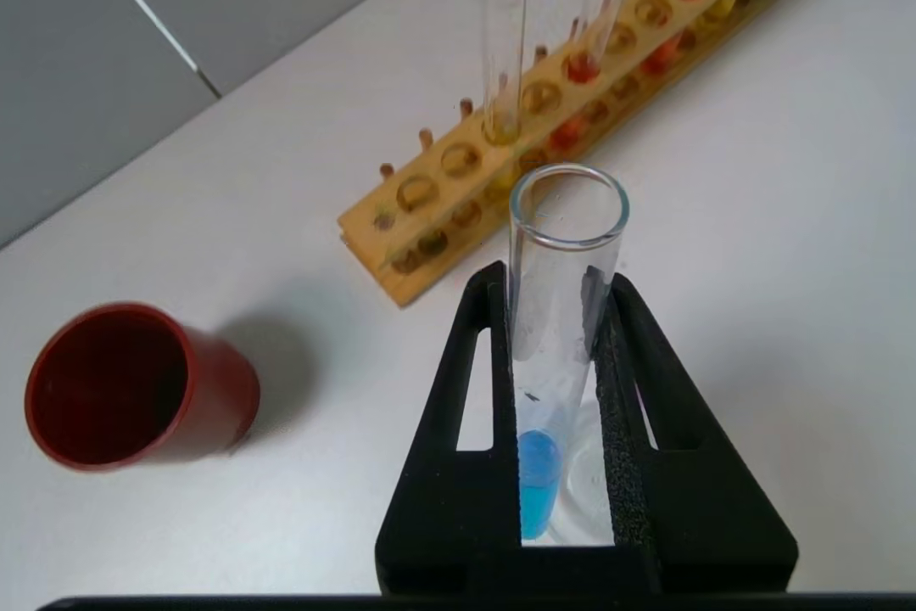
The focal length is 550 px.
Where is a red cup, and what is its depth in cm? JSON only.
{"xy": [141, 384], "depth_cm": 33.4}
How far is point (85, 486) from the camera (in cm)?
34.2
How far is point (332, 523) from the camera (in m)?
0.333
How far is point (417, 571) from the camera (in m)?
0.068
